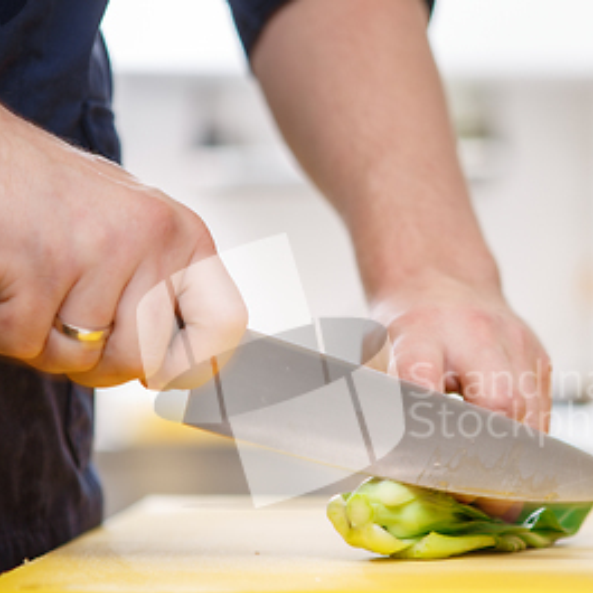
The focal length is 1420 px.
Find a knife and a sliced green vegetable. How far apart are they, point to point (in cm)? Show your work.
Knife: pixel (332, 410), depth ≈ 58.0 cm
Sliced green vegetable: pixel (441, 522), depth ≈ 58.8 cm
Gap across the image ≈ 6.5 cm
Depth gap = 58.8 - 58.0 = 0.8 cm
Straight-line distance = √(gap across the image² + depth gap²) = √(6.5² + 0.8²) = 6.5 cm
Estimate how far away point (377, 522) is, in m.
0.57
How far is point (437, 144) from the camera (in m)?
0.68
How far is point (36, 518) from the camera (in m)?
0.59
